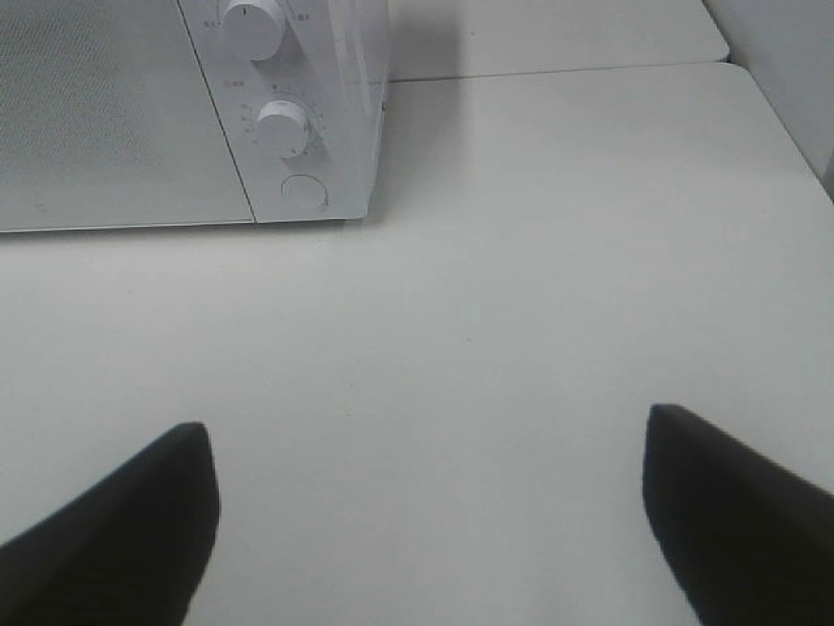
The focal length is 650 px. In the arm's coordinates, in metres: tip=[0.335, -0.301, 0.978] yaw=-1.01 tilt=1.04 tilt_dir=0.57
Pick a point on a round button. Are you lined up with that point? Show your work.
Round button: pixel (253, 22)
Spot straight below the gripper: below the image
Gap right in the image ≈ -0.093 m
Gap up in the image ≈ 0.322 m
Image right, in the arm's axes = (cos(yaw), sin(yaw)) = (cos(-1.01), sin(-1.01)) = (0.532, -0.847)
Image up, in the arm's axes = (-sin(yaw), cos(yaw)) = (0.847, 0.532)
Move = gap right × image right + gap up × image up = -0.093 × (0.532, -0.847) + 0.322 × (0.847, 0.532) = (0.223, 0.250) m
New position = tip + move = (0.335, -0.301) + (0.223, 0.250) = (0.558, -0.051) m
Distance to move = √(0.223² + 0.250²) = 0.335 m
Lined up (within 0.02 m)? 0.335 ≥ 0.02, so no
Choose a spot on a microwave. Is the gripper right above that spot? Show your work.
Microwave: pixel (151, 111)
Spot straight below the gripper: below the image
Gap right in the image ≈ -0.181 m
Gap up in the image ≈ 0.337 m
Image right, in the arm's axes = (cos(yaw), sin(yaw)) = (cos(-1.01), sin(-1.01)) = (0.532, -0.847)
Image up, in the arm's axes = (-sin(yaw), cos(yaw)) = (0.847, 0.532)
Move = gap right × image right + gap up × image up = -0.181 × (0.532, -0.847) + 0.337 × (0.847, 0.532) = (0.189, 0.333) m
New position = tip + move = (0.335, -0.301) + (0.189, 0.333) = (0.524, 0.032) m
Distance to move = √(0.189² + 0.333²) = 0.383 m
Lined up (within 0.02 m)? 0.383 ≥ 0.02, so no
